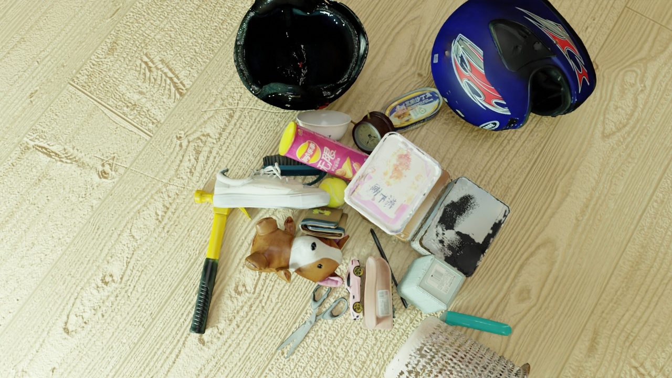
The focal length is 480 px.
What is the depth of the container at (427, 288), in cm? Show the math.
Opposite edges: (406, 269), (453, 299)
Physical span across the view ~ 10.9 cm
Span in pixels = sqrt((453 - 406)**2 + (299 - 269)**2) = 56 px
Distance from the camera = focal length * physical span / span in pixels = 480 * 10.9 / 56 = 93.4 cm
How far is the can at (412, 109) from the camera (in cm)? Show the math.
Opposite edges: (390, 120), (440, 94)
Physical span across the view ~ 12.5 cm
Span in pixels = sqrt((440 - 390)**2 + (120 - 94)**2) = 56 px
Distance from the camera = focal length * physical span / span in pixels = 480 * 12.5 / 56 = 107.1 cm
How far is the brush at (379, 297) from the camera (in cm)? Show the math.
Opposite edges: (378, 256), (377, 329)
Physical span across the view ~ 14.7 cm
Span in pixels = sqrt((378 - 377)**2 + (329 - 256)**2) = 73 px
Distance from the camera = focal length * physical span / span in pixels = 480 * 14.7 / 73 = 96.7 cm
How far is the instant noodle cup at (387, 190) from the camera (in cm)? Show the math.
Opposite edges: (418, 147), (367, 219)
Physical span across the view ~ 17.5 cm
Span in pixels = sqrt((418 - 367)**2 + (219 - 147)**2) = 88 px
Distance from the camera = focal length * physical span / span in pixels = 480 * 17.5 / 88 = 95.5 cm
